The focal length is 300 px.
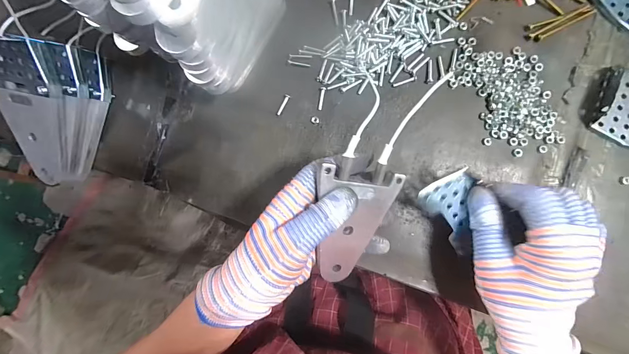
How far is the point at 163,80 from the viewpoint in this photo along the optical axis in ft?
1.035

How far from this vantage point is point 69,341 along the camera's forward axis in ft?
3.984

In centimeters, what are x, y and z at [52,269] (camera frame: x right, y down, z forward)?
(-101.3, 35.9, 114.8)

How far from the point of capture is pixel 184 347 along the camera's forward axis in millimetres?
228

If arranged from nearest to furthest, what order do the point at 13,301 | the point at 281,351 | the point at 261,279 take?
1. the point at 261,279
2. the point at 281,351
3. the point at 13,301

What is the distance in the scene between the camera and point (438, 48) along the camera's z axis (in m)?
0.288

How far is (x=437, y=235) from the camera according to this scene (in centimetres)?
27.8

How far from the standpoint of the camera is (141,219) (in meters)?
1.176

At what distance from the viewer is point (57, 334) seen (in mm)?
1205

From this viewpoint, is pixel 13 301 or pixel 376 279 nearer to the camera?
pixel 376 279

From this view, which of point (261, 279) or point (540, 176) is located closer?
point (261, 279)

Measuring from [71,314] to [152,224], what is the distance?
0.536m

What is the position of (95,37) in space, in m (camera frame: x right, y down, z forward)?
(-0.216, -0.138, 0.293)

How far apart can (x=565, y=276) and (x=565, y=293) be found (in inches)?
0.51

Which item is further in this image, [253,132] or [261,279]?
[253,132]

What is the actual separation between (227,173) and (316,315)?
18.1cm

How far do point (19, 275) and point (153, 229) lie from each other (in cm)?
65.4

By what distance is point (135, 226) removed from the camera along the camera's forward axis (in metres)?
1.183

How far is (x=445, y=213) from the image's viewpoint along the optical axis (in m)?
0.250

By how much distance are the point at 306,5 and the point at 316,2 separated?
0.034 feet

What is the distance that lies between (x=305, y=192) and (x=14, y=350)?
1.785 meters

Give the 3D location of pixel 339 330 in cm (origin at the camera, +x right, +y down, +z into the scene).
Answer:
(2.6, 16.1, 31.3)

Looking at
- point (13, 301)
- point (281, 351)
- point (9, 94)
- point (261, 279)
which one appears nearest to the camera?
point (261, 279)
